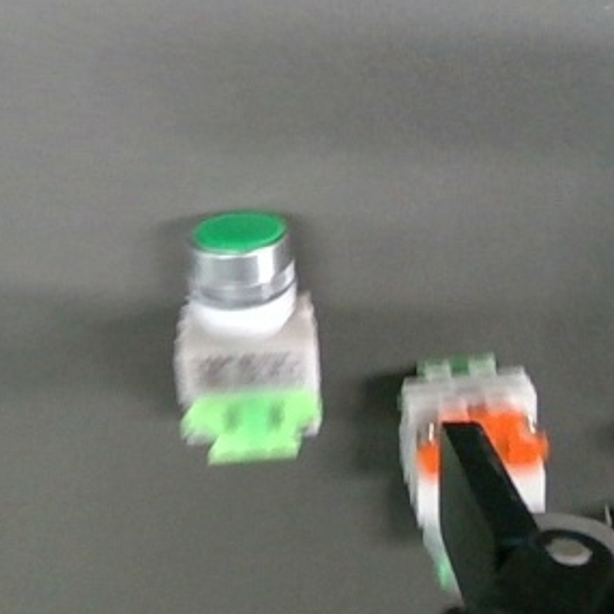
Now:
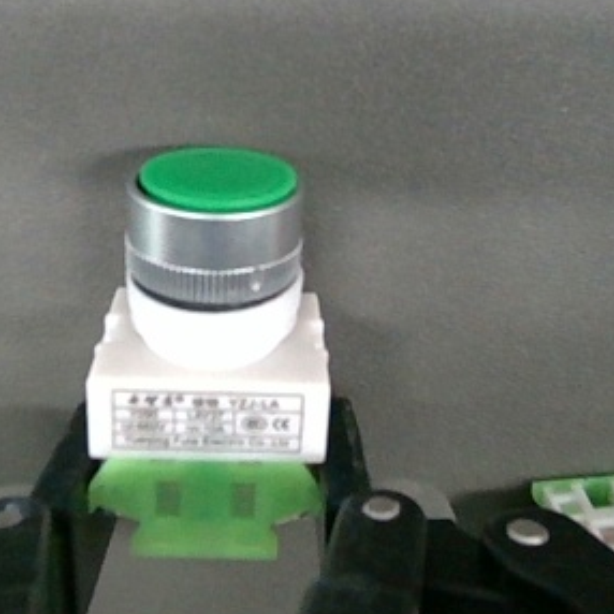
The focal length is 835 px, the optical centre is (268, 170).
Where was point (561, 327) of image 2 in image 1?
[452, 311]
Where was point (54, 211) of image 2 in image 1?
[136, 244]
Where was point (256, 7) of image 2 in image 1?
[257, 123]
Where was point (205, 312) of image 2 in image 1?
[239, 309]
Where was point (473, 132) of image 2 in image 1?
[390, 193]
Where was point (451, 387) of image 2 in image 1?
[385, 351]
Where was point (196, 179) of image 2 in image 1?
[224, 226]
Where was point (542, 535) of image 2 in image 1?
on the gripper
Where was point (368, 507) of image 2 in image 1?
on the gripper
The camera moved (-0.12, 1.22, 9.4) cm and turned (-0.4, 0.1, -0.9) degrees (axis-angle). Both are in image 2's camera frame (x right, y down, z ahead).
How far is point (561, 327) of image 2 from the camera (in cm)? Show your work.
Match in image 1: (452, 311)
Lens distortion: small
Without the rotation = (452, 311) rotated by (0.4, -0.1, 0.9) degrees = (448, 308)
Parallax in x = 448 − 561 = -113 px
Pixels from centre = 448 − 268 = 180 px
Depth = (focal length × move right − pixels from centre × move ahead) ÷ parallax = (835 × (-0.12) − 180 × 9.4) ÷ (-113) = (-100.2 − 1692) ÷ (-113) = -1792.2 ÷ (-113) = 15.9 cm
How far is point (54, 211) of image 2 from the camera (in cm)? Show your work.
Match in image 1: (136, 244)
Lens distortion: small
Without the rotation = (136, 244) rotated by (0.4, -0.1, 0.9) degrees = (133, 236)
Parallax in x = 133 − 54 = 79 px
Pixels from centre = 133 − 268 = -135 px
Depth = (focal length × move right − pixels from centre × move ahead) ÷ parallax = (835 × (-0.12) − (-135) × 9.4) ÷ 79 = (-100.2 − (-1269)) ÷ 79 = 1168.8 ÷ 79 = 14.8 cm
